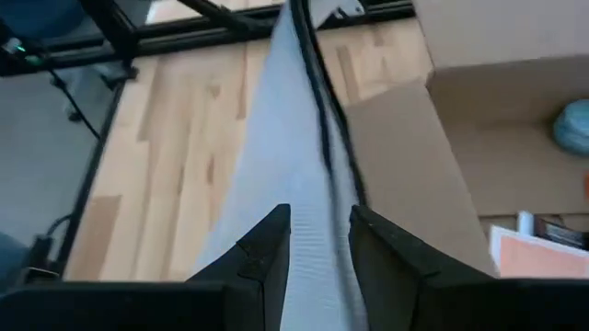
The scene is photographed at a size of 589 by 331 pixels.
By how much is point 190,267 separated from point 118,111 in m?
0.31

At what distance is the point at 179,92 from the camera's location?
0.51m

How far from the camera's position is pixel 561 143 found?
0.36 meters

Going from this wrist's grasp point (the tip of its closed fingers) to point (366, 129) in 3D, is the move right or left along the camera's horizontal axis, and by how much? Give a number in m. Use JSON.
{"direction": "right", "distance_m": 0.065}

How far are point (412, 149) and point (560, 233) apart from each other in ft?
0.64

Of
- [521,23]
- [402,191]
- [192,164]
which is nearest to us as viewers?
[402,191]

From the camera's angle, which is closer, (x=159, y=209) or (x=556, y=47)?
(x=556, y=47)

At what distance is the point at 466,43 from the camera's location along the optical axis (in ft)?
1.07

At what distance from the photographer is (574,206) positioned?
32.7 centimetres

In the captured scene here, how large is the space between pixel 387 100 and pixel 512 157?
18.9 centimetres

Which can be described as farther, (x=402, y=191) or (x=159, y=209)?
(x=159, y=209)

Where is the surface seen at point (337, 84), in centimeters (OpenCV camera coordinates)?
(7.1, -13.1, 47.4)

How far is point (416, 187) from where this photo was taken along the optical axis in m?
0.26

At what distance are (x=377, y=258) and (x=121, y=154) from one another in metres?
0.48

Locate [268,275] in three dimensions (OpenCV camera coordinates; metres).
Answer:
(-0.005, 0.022, 0.061)

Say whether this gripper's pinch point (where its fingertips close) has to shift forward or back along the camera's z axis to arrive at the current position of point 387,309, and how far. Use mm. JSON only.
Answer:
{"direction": "back", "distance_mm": 36}

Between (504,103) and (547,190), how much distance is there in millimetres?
112

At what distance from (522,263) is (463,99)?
18.7 cm

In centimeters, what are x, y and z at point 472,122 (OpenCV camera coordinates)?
(23.6, -5.7, 38.9)

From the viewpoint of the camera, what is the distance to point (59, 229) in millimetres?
391

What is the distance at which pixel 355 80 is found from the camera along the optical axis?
47.2cm

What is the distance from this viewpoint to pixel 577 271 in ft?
0.92

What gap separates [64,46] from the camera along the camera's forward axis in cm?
58.5

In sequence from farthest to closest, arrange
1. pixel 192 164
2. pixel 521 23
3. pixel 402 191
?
pixel 192 164, pixel 521 23, pixel 402 191

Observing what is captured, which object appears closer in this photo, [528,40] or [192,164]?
[528,40]

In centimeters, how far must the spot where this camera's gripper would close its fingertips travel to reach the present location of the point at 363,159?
18.9

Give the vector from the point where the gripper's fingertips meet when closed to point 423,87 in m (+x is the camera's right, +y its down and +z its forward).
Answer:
(0.123, -0.099, 0.193)
